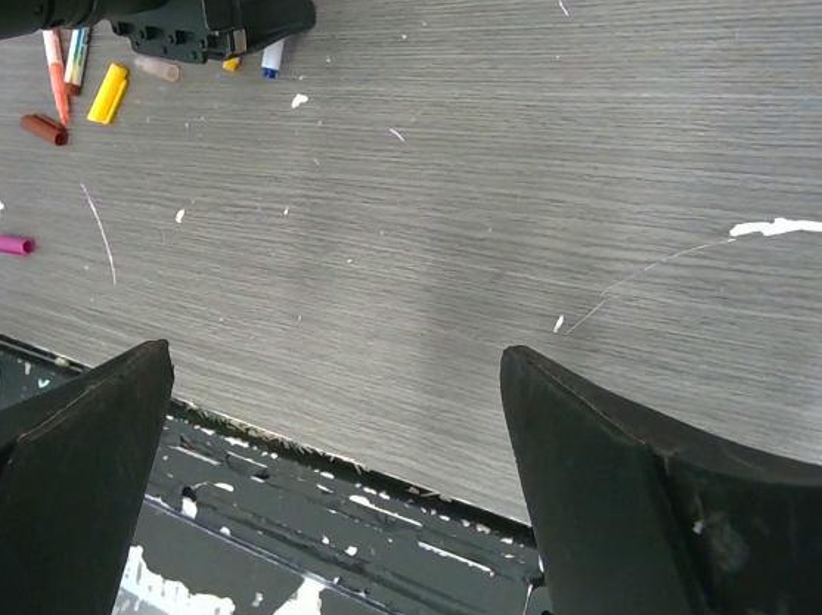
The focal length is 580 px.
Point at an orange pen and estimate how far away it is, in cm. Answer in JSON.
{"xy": [59, 99], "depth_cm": 41.2}
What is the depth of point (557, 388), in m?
0.111
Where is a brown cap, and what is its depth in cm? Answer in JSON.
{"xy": [36, 124], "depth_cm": 41.8}
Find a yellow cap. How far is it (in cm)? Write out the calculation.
Pixel: (111, 92)
Edge pixels: (98, 121), (123, 67)
Size in pixels = √((123 − 98)² + (121 − 67)²) = 60 px
Physical size ≈ 3.9 cm
Depth = focal length × physical size ÷ size in pixels = 580 × 3.9 ÷ 60 = 37.7 cm
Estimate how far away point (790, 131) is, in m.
0.225
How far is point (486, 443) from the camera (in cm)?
28.0
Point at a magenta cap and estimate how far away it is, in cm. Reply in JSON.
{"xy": [6, 244], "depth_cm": 43.4}
